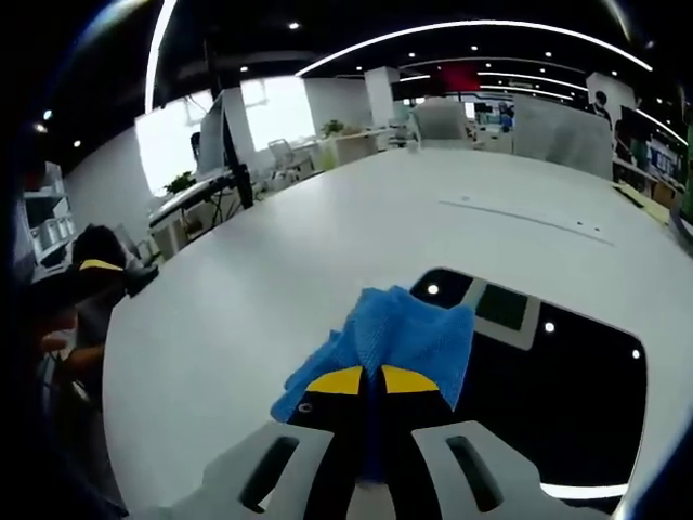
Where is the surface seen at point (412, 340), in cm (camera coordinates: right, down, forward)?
(2.9, 4.2, 12.0)

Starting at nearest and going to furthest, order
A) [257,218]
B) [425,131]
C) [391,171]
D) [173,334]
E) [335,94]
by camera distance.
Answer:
[173,334]
[257,218]
[391,171]
[425,131]
[335,94]

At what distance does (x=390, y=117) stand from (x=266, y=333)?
5.957 meters

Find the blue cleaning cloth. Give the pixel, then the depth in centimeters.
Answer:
(395, 336), 12.4 centimeters

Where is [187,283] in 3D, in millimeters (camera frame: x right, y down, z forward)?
(-265, 27, 280)

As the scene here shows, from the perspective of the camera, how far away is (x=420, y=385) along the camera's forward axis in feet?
0.284

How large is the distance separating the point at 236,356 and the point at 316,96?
576.5 centimetres

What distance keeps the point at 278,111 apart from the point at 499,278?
5225 mm

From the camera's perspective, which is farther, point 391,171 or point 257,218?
point 391,171

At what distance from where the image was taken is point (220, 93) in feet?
1.353

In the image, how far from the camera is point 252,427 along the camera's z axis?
4.27 inches

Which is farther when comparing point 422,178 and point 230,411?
point 422,178

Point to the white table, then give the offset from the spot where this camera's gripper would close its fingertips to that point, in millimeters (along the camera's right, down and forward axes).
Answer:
(325,238), offset (-56, -91, 171)

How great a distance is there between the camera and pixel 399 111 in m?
4.461

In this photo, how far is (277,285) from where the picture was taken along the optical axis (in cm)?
23.2

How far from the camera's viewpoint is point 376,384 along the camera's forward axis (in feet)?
0.335

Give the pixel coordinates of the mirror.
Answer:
(563, 390)

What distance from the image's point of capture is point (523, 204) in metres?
0.293

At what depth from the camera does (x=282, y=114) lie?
3.875 metres

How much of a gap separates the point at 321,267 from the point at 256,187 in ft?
14.429
